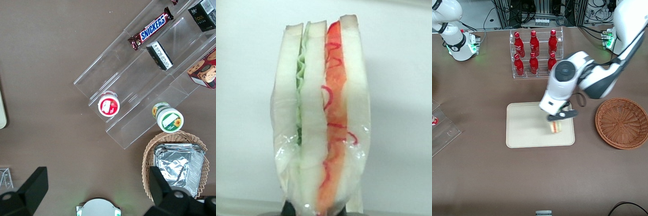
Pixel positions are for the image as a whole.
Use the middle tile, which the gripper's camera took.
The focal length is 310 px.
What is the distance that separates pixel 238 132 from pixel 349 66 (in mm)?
236

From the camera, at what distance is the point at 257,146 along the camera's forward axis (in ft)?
1.163

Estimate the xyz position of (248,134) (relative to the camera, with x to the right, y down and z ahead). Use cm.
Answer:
(-8.4, 2.9, 35.1)

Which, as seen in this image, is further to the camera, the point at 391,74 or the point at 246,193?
the point at 246,193

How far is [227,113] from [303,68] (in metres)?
0.220

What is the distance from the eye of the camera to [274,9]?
323mm

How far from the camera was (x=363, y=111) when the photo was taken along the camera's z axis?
0.137m

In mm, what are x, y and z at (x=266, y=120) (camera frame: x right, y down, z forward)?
(-64, 14, 348)

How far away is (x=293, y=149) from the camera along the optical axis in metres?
0.136

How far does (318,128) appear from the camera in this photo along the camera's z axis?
0.447 ft

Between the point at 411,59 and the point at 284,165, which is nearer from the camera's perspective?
the point at 284,165

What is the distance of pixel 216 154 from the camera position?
35.6cm

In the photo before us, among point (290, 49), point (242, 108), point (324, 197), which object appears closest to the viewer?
point (324, 197)

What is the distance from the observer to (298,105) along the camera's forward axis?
141 millimetres

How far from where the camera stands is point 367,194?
366mm

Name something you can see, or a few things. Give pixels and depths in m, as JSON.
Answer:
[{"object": "sandwich", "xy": [321, 121], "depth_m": 0.137}]

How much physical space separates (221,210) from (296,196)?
0.899 feet

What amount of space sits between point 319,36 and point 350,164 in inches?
2.75
